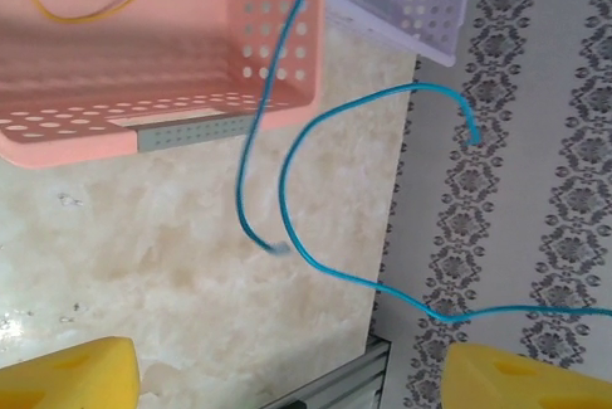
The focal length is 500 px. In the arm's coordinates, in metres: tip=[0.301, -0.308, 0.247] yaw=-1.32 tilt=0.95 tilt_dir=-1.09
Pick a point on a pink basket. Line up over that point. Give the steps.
Pink basket: pixel (162, 73)
Going straight down, the gripper lands: left of the picture
Gap right in the picture: about 0.154 m
Gap up in the picture: about 0.042 m
Picture right, in the arm's axes = (cos(yaw), sin(yaw)) = (cos(-1.32), sin(-1.32)) = (0.248, -0.969)
Picture up, in the arm's axes = (-sin(yaw), cos(yaw)) = (0.969, 0.248)
Move = gap right * picture right + gap up * picture up = 0.154 * (0.248, -0.969) + 0.042 * (0.969, 0.248) = (0.079, -0.139) m
New position = tip + move = (0.301, -0.308) + (0.079, -0.139) = (0.380, -0.447) m
Distance to move = sqrt(0.079^2 + (-0.139)^2) = 0.160 m
Lined up to begin with (within 0.02 m)? 0.160 >= 0.02, so no
